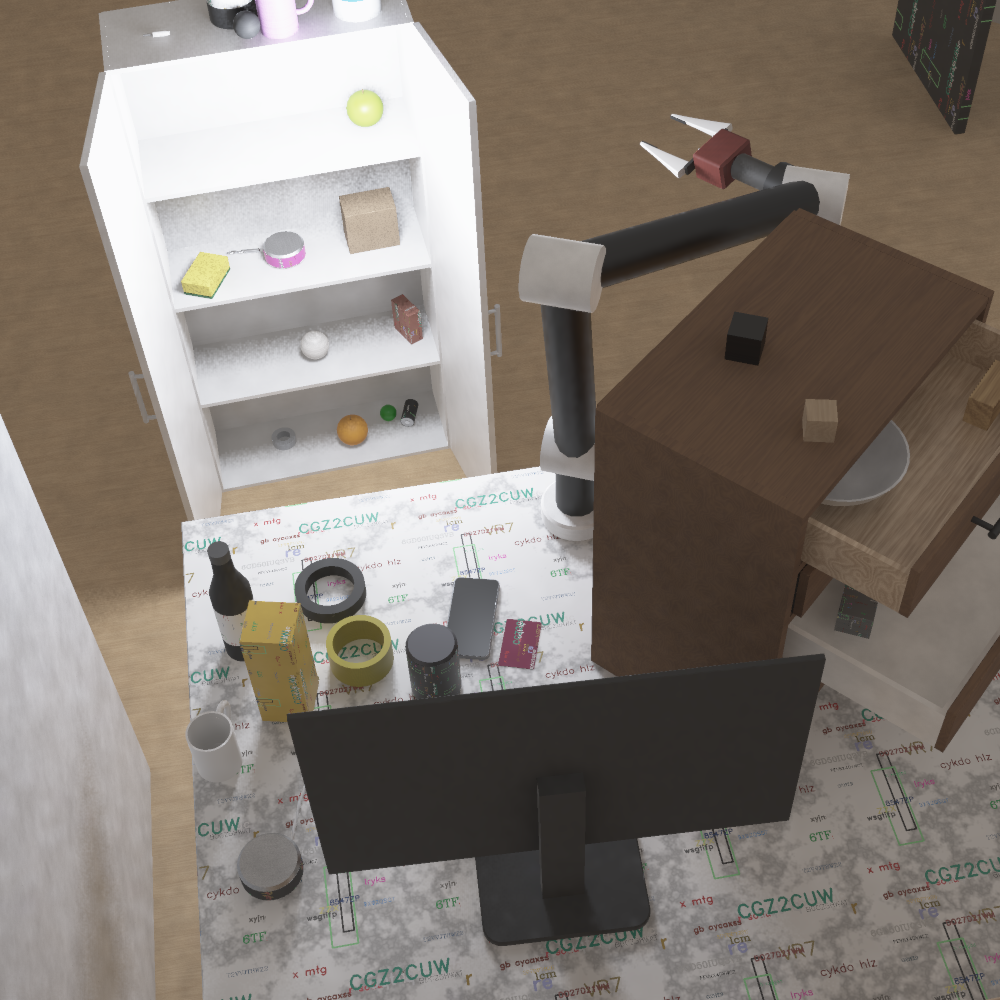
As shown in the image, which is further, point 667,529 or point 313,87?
point 313,87

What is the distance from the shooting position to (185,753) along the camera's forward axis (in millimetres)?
2971

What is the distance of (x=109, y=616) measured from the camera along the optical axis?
320.0 centimetres

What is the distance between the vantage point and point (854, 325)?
1871 mm

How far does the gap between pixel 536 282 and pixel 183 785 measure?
4.927ft

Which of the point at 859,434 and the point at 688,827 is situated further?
the point at 688,827

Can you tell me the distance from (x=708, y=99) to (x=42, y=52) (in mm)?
2071

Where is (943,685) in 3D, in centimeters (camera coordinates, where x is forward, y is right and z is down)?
(188.3, 56.2, 23.5)

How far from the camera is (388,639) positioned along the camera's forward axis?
2.179m

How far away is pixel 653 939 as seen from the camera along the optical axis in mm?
1915

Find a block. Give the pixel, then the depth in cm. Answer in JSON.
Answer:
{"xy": [985, 399], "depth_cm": 185.8}

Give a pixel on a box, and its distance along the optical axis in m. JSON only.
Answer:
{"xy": [279, 659], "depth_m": 2.025}

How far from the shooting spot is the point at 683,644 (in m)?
2.004

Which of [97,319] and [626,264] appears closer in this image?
[626,264]

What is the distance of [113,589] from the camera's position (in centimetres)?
324.7

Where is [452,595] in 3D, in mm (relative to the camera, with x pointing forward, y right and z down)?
(2277, -73, 146)

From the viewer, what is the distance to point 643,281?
12.592 feet

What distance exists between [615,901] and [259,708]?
57.5 cm

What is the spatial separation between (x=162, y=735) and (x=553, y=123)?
7.209 feet
